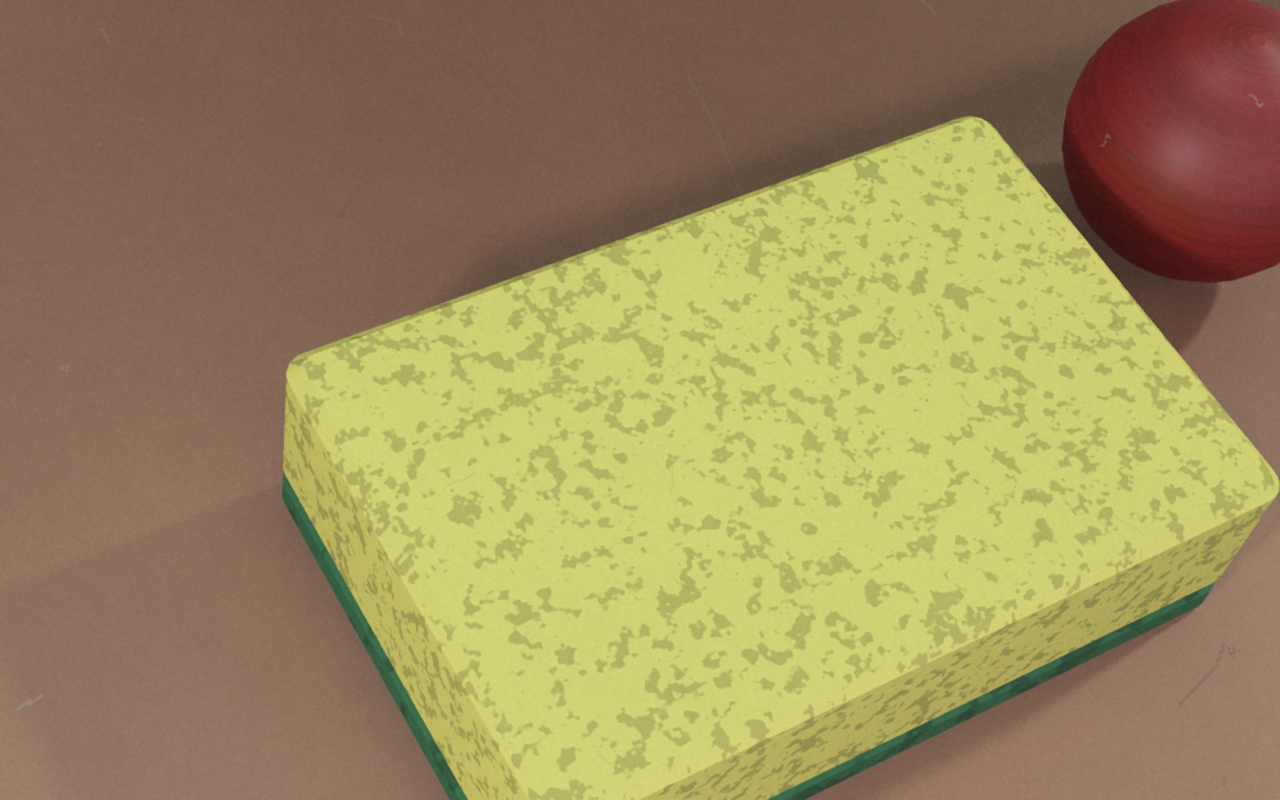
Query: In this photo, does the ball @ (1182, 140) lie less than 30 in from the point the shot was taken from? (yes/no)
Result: Yes
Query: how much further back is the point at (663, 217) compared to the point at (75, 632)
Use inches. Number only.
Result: 2.2
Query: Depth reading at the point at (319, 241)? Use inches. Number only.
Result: 13.1
